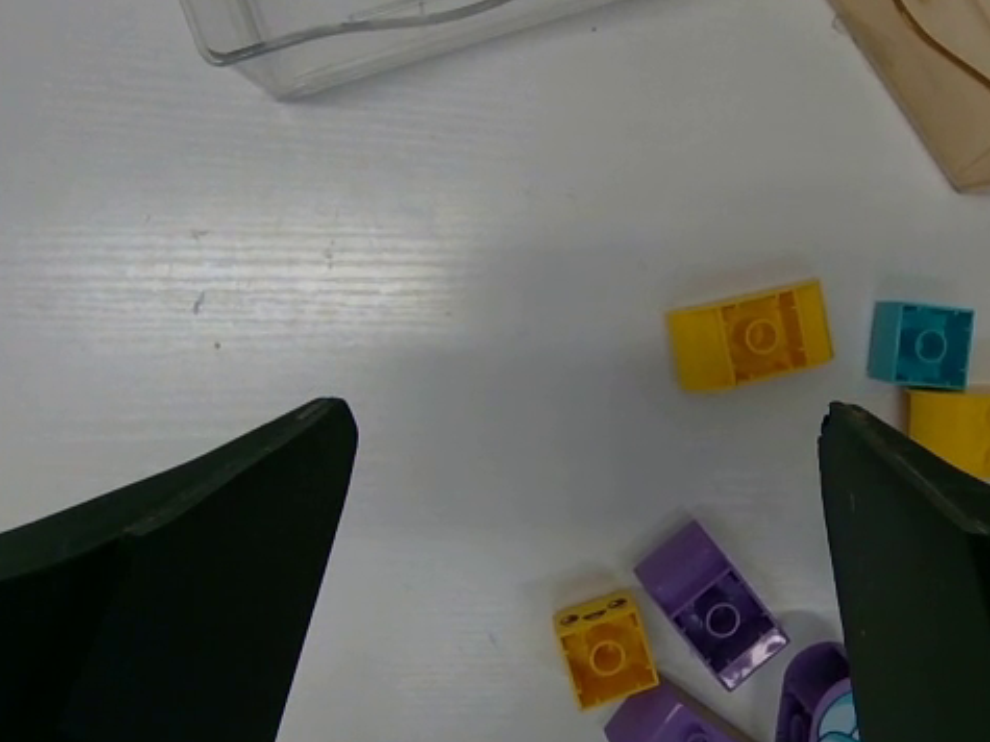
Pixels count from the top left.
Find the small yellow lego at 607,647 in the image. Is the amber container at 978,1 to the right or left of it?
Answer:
Right
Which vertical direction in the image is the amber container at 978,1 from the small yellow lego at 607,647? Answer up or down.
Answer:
Up
